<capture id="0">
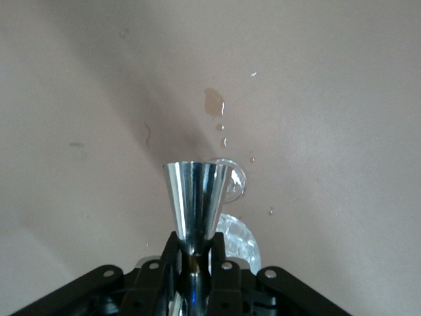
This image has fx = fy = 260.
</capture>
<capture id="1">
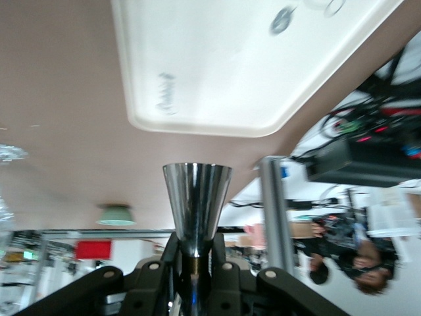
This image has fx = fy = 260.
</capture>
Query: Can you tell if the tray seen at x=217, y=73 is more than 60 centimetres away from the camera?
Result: Nope.
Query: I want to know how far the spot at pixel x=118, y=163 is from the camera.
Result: 54.0 centimetres.
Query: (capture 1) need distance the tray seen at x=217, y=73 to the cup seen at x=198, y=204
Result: 19.9 centimetres.
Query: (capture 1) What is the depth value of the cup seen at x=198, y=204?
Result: 12.8 centimetres.
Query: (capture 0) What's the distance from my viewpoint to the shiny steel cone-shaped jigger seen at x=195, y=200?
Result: 13.0 centimetres.
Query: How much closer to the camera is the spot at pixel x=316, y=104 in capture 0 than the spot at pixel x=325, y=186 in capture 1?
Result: 51.0 centimetres.
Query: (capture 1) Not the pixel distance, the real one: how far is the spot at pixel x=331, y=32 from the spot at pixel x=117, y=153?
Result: 40.4 centimetres.
